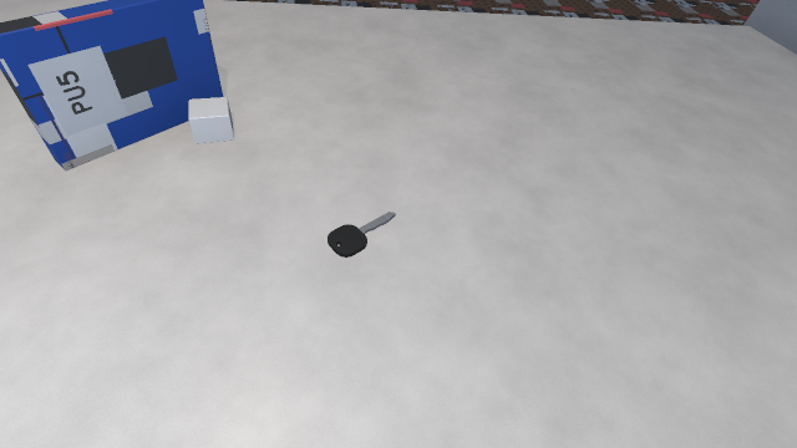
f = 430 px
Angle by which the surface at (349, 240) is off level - 0°
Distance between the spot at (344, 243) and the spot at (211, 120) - 166 millimetres
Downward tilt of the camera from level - 46°
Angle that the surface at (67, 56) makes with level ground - 90°
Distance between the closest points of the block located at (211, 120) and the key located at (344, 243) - 143 millimetres
